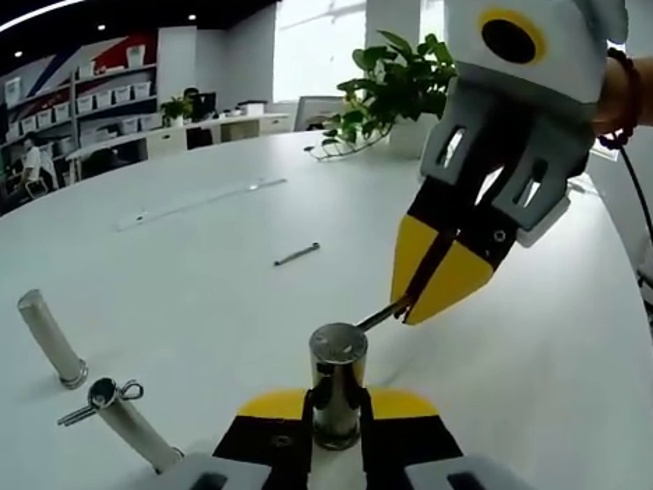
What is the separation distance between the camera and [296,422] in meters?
0.079

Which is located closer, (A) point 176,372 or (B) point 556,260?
(A) point 176,372

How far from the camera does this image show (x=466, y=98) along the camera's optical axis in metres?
0.127

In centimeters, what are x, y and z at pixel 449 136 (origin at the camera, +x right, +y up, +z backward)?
(6.1, 5.5, -13.2)

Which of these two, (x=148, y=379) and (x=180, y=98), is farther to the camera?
(x=180, y=98)

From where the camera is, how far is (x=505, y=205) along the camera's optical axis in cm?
11.1

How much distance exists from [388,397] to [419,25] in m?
2.951

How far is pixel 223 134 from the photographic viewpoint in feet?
11.527

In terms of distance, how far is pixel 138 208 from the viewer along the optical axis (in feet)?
1.320

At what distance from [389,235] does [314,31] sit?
395.7 centimetres

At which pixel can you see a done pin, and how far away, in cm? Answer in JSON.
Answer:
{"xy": [131, 429], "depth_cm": 7.2}

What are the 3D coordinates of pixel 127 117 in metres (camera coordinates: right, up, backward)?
(-3.247, 2.120, -3.700)

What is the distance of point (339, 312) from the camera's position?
20.6cm

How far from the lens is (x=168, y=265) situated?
25.5cm

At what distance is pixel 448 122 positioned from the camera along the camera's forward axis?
0.437 ft

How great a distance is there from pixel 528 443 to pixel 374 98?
788mm

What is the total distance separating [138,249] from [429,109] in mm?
665

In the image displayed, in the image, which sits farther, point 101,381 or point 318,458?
point 318,458
